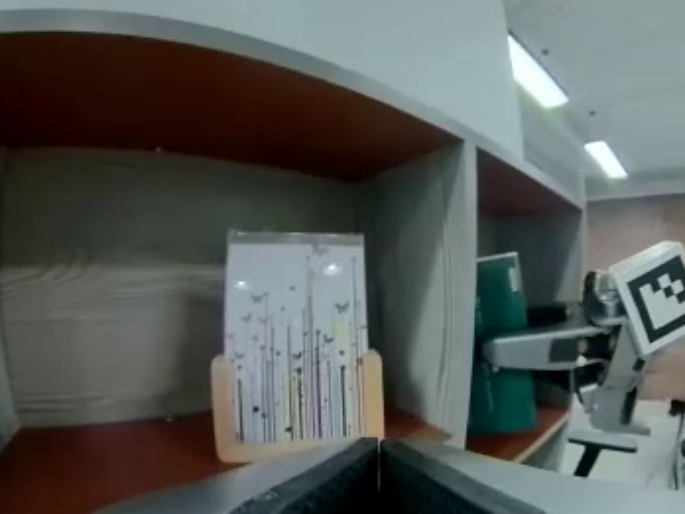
Grasp planning: width of the printed card @ (296,361)?
Answer:
I'd say 0.089 m.
Along its longest axis, how long is the printed card @ (296,361)?
Answer:
Looks like 0.130 m.
which of the grey upright divider @ (424,296) and the printed card @ (296,361) does the camera see from farther away
Answer:
That would be the grey upright divider.
